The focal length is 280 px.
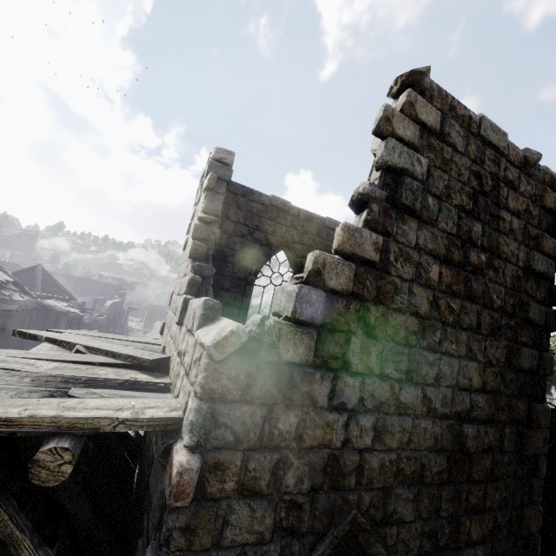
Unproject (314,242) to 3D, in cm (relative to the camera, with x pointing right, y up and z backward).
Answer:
(123, 120, -952)

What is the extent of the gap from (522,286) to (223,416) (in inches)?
204

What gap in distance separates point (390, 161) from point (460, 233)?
1.62 m

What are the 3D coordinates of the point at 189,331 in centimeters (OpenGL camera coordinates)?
(-117, -71, -368)

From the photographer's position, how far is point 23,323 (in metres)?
21.2

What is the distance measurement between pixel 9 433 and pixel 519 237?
6899 mm

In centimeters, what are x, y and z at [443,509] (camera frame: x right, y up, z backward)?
(218, -305, -367)

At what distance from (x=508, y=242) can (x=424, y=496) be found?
13.0 feet

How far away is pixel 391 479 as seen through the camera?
331 centimetres

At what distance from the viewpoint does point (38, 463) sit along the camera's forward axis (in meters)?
2.10

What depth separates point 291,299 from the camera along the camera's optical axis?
9.37ft

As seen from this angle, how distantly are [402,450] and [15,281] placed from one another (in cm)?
2879

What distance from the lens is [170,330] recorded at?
5855 millimetres

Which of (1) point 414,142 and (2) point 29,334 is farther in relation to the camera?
(2) point 29,334

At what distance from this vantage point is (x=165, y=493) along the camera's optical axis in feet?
7.80

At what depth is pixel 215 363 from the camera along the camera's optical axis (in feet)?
8.21

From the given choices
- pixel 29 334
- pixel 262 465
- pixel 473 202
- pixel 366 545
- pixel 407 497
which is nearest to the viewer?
pixel 262 465

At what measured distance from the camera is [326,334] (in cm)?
300

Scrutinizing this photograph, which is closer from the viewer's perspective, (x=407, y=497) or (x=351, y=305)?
(x=351, y=305)

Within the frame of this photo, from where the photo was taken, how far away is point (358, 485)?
311 cm

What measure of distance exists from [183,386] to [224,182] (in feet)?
16.6

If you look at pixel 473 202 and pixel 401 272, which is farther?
pixel 473 202

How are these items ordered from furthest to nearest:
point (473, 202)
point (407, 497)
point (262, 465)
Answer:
1. point (473, 202)
2. point (407, 497)
3. point (262, 465)
